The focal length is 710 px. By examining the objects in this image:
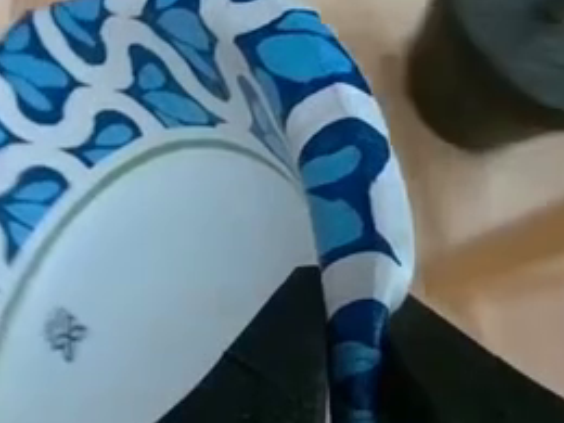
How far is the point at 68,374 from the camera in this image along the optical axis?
0.165 metres

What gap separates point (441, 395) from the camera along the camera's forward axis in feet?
0.225

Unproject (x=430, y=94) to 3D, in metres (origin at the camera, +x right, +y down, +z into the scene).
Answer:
(0.076, -0.060, 0.360)

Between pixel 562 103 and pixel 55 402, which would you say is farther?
pixel 562 103

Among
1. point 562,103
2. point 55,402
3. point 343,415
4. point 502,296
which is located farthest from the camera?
point 502,296

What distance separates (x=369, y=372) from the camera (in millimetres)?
87

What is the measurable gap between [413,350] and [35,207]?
0.122 m

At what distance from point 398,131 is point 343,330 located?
0.299 meters

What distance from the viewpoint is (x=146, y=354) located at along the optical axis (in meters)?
0.157

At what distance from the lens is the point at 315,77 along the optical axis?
0.360 ft

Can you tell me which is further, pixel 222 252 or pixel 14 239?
pixel 14 239

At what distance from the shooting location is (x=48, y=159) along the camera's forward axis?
17.1cm

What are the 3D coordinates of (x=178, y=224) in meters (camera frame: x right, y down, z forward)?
(-0.023, 0.003, 0.158)

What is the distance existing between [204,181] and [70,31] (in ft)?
0.162

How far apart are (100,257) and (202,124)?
0.135 feet

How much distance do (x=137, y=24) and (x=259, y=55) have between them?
0.049 meters

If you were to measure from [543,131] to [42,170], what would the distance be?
230 millimetres

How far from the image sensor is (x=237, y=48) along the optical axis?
124 millimetres

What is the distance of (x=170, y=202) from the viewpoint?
0.523 feet

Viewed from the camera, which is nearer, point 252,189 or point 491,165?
point 252,189

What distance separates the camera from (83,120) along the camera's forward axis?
0.552 feet

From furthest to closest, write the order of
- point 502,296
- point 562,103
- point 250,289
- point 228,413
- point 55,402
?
1. point 502,296
2. point 562,103
3. point 55,402
4. point 250,289
5. point 228,413

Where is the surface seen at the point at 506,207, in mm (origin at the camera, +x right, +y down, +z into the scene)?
(122, -2, 385)
